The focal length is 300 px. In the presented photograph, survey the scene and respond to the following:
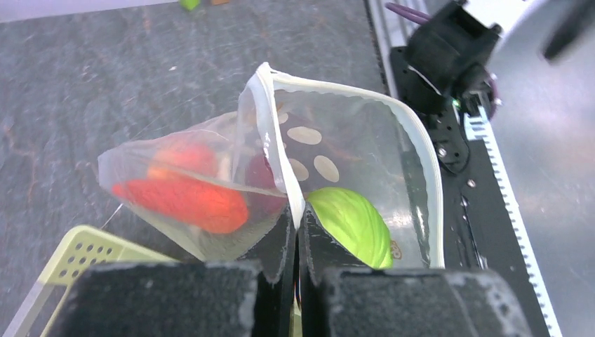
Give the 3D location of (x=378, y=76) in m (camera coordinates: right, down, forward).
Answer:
(0.117, -0.143, 0.464)

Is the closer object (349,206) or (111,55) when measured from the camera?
(349,206)

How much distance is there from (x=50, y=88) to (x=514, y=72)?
72.6 centimetres

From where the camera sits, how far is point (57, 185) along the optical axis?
42.5 cm

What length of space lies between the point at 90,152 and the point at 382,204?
0.42 metres

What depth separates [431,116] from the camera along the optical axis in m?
0.42

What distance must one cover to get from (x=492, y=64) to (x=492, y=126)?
0.352 ft

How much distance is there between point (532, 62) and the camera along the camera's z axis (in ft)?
1.50

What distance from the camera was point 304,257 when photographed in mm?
81

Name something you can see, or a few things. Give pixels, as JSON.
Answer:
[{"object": "red-orange carrot", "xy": [186, 201]}, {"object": "pale zipper", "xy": [270, 140]}, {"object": "dark maroon ball", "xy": [261, 175]}]

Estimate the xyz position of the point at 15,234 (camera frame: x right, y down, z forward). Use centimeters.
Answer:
(-38.5, 8.8, 40.4)

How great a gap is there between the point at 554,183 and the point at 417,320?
1.574ft

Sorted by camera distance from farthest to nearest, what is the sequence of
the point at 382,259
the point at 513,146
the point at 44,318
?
1. the point at 513,146
2. the point at 44,318
3. the point at 382,259

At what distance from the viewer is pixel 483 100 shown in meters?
0.44

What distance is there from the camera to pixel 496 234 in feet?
1.22

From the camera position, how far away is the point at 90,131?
0.45 m

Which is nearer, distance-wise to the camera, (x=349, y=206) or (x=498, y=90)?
(x=349, y=206)

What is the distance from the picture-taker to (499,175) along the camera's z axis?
0.40 meters
